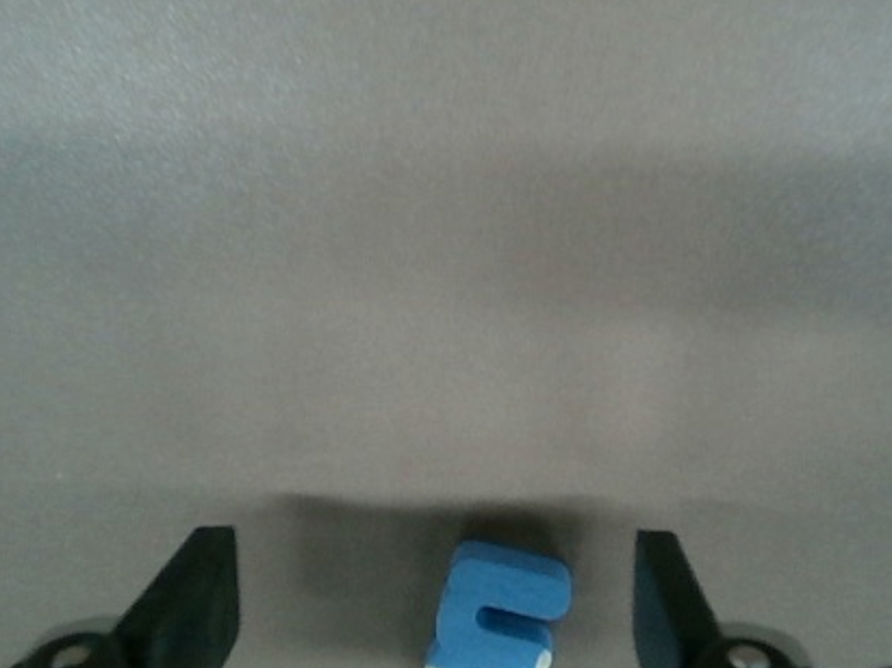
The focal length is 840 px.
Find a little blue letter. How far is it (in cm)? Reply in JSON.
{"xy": [493, 638], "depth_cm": 16.1}
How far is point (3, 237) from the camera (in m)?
0.162
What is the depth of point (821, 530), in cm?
16.4
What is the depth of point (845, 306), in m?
0.158
